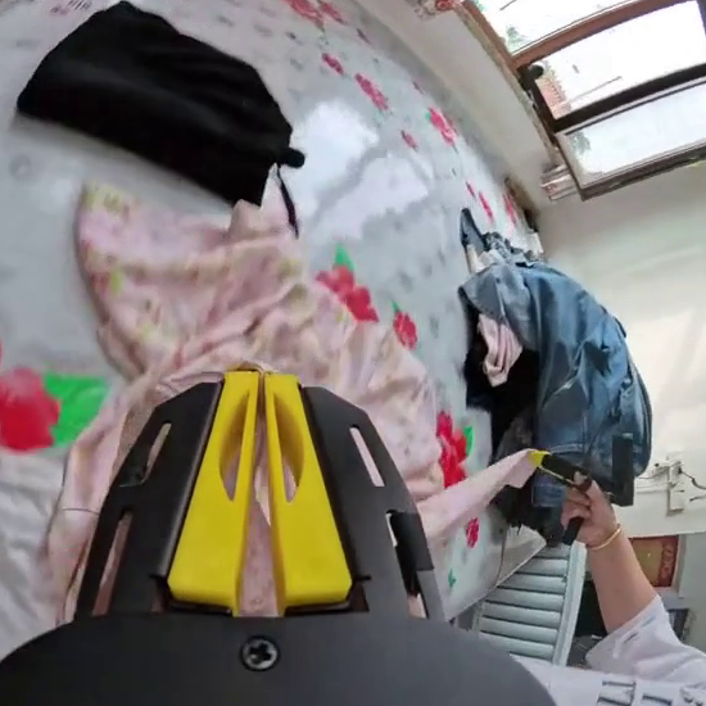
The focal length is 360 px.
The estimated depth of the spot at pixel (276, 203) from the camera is 54.1 centimeters.
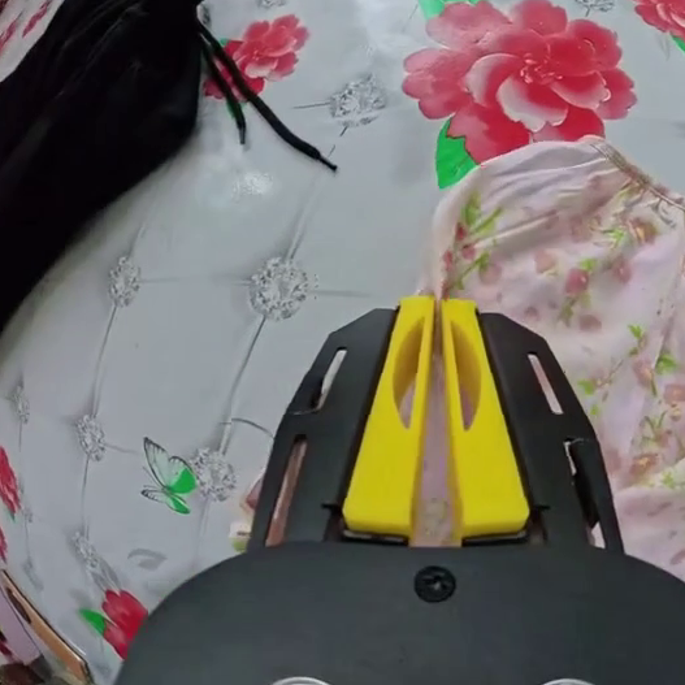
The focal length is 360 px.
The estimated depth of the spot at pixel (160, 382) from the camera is 23.6 centimeters.
